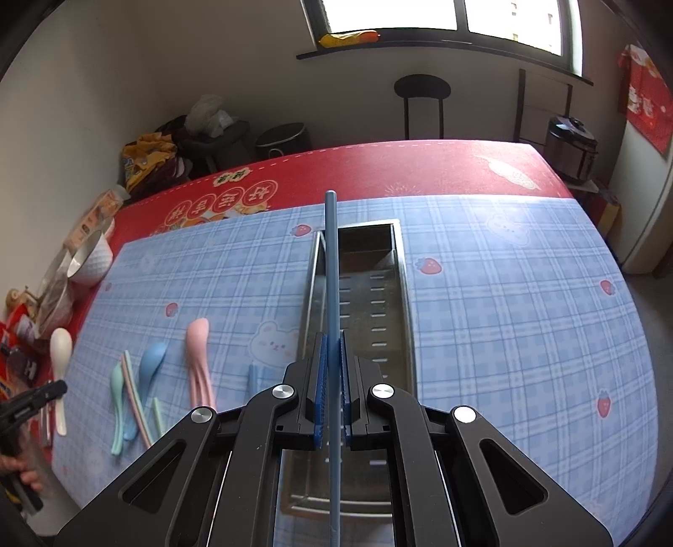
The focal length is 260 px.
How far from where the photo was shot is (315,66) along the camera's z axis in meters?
0.850

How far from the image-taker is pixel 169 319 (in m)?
0.315

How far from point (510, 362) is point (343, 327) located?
0.567ft

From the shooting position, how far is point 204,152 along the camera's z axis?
900mm

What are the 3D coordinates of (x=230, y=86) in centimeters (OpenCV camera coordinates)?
(-48.4, -92.1, 91.7)

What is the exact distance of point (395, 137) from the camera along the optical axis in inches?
43.20

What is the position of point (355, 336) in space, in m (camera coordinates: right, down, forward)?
(0.022, 0.056, 0.249)

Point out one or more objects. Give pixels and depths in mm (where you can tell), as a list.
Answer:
- stool (422,87): 813 mm
- steel utensil tray (396,303)
- rice cooker (572,143)

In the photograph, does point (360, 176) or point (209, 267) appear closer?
point (209, 267)

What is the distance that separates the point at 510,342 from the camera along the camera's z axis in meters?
0.205

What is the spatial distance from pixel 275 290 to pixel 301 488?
219 millimetres

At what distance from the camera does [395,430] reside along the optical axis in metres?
0.060

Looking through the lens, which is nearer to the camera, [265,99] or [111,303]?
[111,303]

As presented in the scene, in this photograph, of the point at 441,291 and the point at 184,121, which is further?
the point at 184,121

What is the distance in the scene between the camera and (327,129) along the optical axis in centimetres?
109.7

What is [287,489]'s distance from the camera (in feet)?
0.465

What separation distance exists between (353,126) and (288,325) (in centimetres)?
112.1

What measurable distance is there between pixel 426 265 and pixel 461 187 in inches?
6.94
